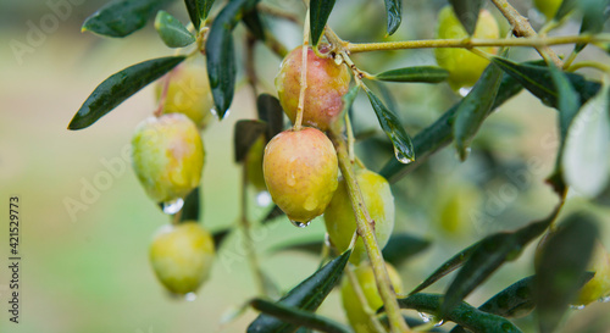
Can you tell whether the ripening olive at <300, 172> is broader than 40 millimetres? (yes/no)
no
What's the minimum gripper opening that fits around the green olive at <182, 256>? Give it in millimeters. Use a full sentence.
To grasp the green olive at <182, 256>, the gripper must open about 21 millimetres.
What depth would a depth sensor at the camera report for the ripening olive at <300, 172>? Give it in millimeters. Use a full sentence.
In camera coordinates, the ripening olive at <300, 172> has a depth of 201 millimetres.
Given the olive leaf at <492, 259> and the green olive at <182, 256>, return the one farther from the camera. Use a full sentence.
Depth comparison of the olive leaf at <492, 259> and the green olive at <182, 256>: the farther is the green olive.
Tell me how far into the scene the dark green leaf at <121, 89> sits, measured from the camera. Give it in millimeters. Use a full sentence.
The distance from the camera to the dark green leaf at <121, 89> comes out to 224 millimetres.
